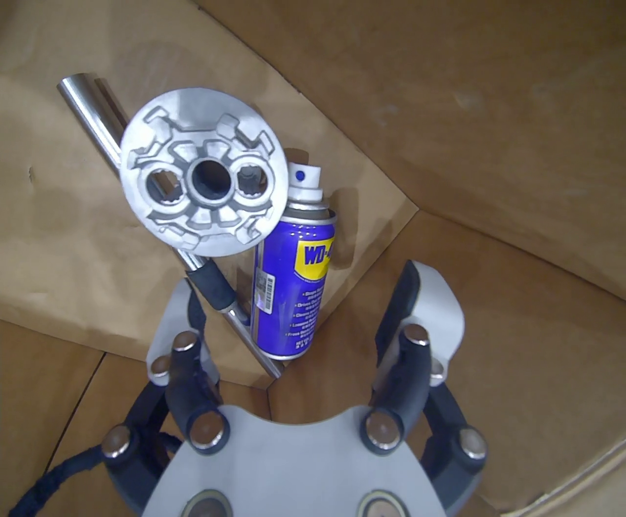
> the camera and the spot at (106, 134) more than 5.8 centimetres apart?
Yep
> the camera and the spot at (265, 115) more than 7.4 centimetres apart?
Yep
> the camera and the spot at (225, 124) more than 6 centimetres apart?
Yep
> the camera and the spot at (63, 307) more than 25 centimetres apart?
Nope
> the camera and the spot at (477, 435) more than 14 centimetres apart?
Nope
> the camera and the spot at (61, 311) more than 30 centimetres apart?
Nope
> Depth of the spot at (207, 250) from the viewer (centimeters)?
Approx. 9.7 centimetres
